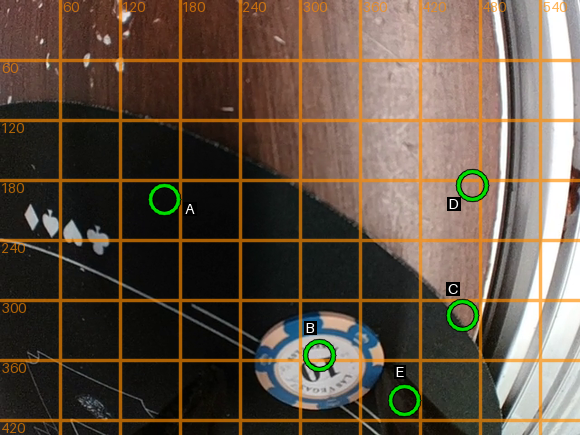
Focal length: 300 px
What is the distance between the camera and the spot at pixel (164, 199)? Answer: 75 millimetres.
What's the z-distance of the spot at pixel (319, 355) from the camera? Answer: 86 millimetres.
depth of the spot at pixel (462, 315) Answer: 85 millimetres.
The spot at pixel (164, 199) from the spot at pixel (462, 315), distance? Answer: 95 millimetres.
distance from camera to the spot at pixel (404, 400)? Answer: 69 millimetres.
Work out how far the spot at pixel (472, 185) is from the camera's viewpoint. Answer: 73 millimetres.
